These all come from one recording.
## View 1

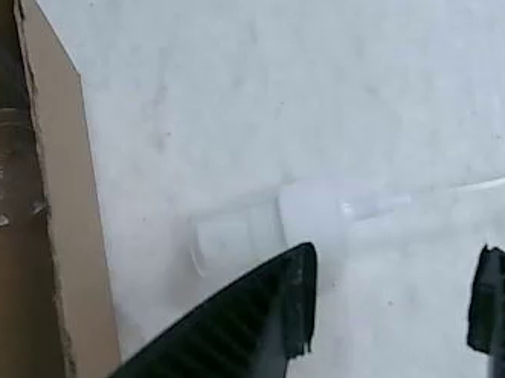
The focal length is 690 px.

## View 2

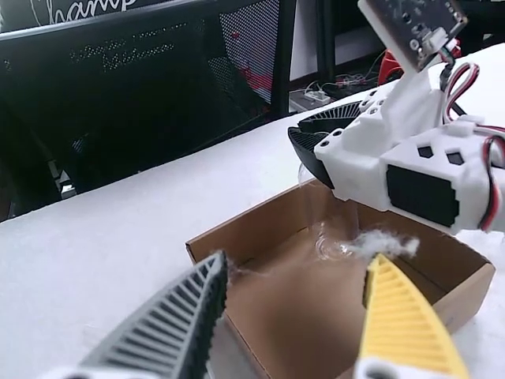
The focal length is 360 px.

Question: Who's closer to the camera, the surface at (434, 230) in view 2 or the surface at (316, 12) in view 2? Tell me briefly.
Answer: The surface at (434, 230) in view 2, it seems.

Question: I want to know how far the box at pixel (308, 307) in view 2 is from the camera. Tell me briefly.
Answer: Looks like 27.5 cm.

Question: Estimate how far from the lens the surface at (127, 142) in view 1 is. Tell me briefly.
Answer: 23.0 cm, roughly.

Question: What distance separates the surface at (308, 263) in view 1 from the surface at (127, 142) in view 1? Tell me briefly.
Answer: My estimate is 10.8 cm.

